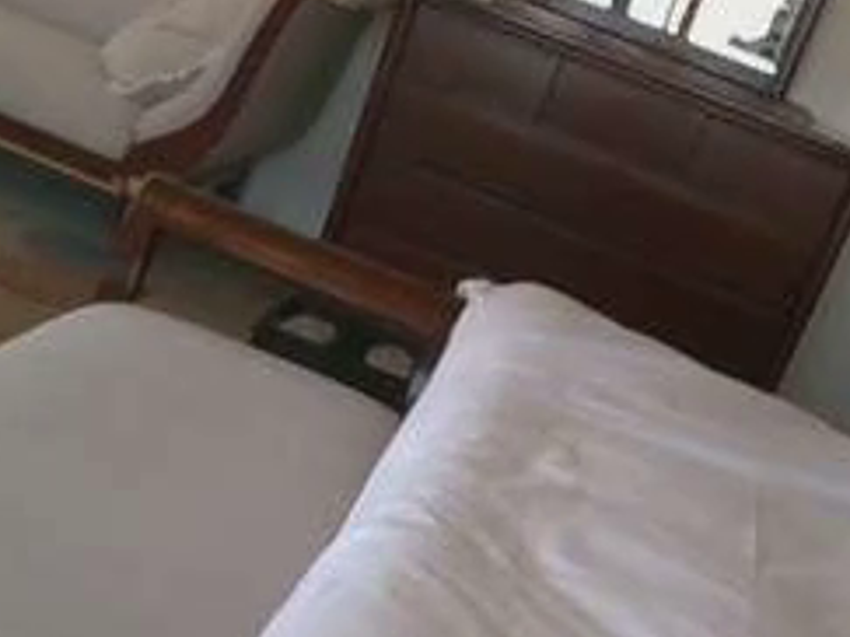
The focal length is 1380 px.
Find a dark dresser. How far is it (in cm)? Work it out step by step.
Location: (526, 152)
Edge pixels: (370, 104), (834, 259)
Size in the image = sqrt((834 - 370)**2 + (259 - 104)**2) = 489 px
True size ~ 113.7 cm
Depth = focal length * true size / size in the image = 1380 * 113.7 / 489 = 320.9 cm
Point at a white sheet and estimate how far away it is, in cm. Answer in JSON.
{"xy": [610, 624], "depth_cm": 101.8}
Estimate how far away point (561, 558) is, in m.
1.11
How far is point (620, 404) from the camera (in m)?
1.51
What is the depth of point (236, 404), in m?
1.60
